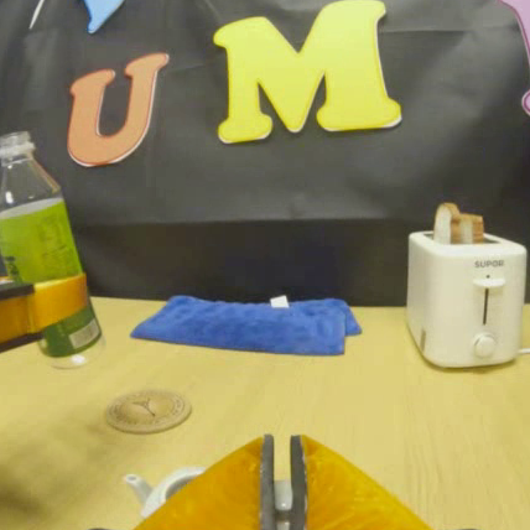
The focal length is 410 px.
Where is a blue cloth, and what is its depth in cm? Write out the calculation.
Location: (245, 323)
Edges: (140, 323), (359, 328)
Apparent span = √((359 - 140)² + (328 - 323)²) = 219 px
Actual span ≈ 36.9 cm
Distance = focal length · actual span / apparent span = 410 · 36.9 / 219 = 69.1 cm
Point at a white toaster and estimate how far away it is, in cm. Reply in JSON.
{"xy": [466, 297], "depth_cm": 43.8}
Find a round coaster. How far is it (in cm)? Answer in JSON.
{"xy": [147, 411], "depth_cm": 39.5}
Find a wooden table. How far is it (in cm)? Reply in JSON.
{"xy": [359, 405], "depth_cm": 40.3}
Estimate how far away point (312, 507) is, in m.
0.10
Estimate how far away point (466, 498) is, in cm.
23.7
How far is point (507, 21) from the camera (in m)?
0.48
